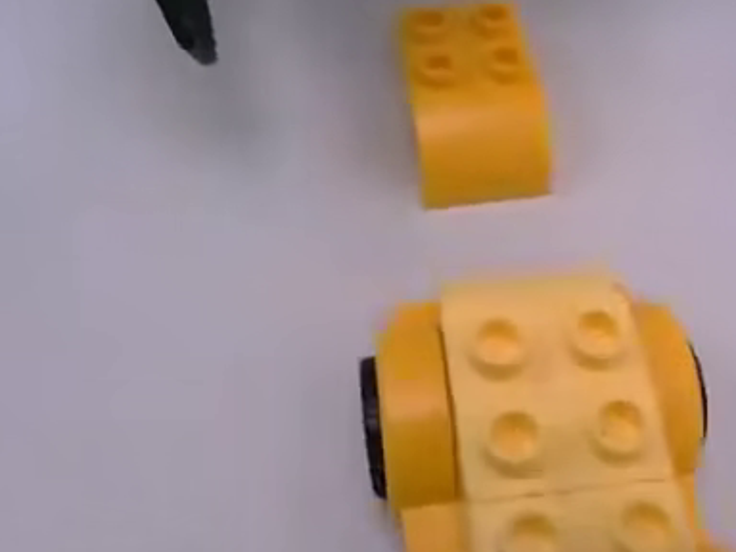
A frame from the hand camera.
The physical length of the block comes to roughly 5.2 cm.
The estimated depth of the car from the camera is 10.8 cm.
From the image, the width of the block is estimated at 3.2 cm.
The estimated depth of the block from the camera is 17.5 cm.
